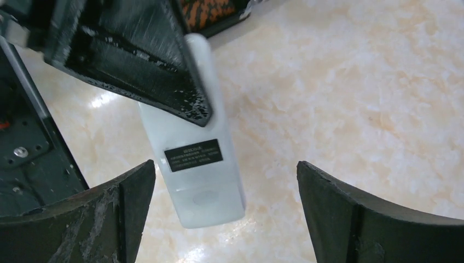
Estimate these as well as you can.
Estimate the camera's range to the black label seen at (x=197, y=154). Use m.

Its depth is about 0.157m.

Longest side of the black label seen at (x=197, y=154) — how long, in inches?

About 1.4in, I think.

